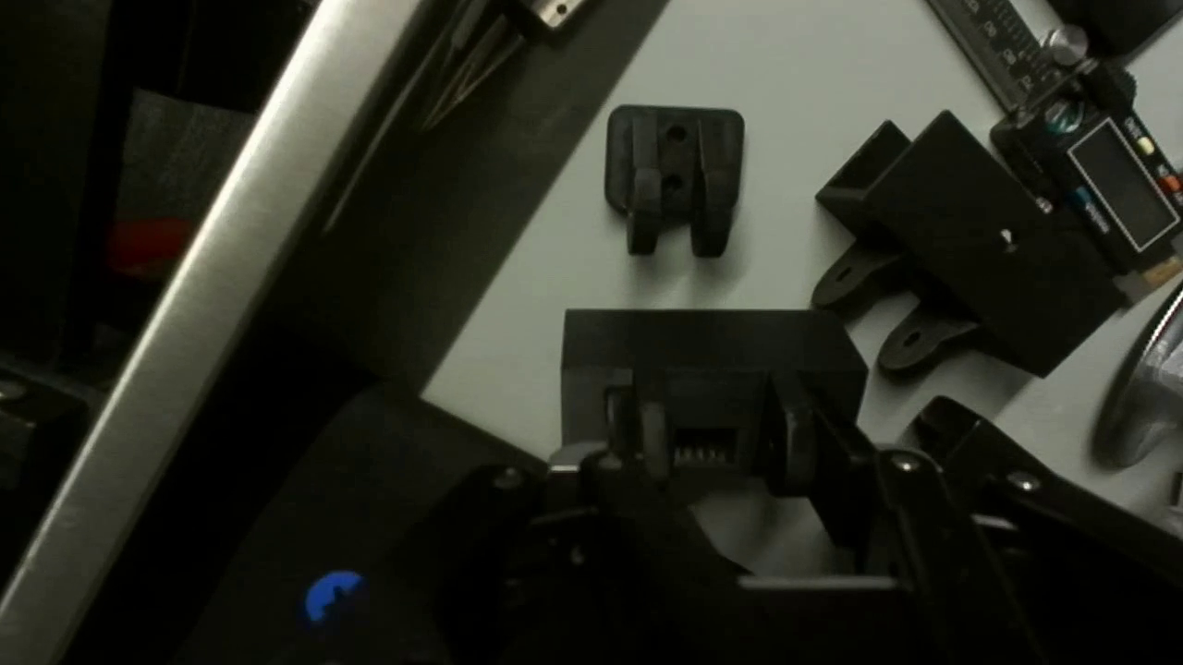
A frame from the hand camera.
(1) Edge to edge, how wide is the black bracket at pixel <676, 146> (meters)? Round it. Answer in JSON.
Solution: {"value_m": 0.04}
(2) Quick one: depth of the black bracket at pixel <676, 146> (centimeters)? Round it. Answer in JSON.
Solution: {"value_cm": 19}
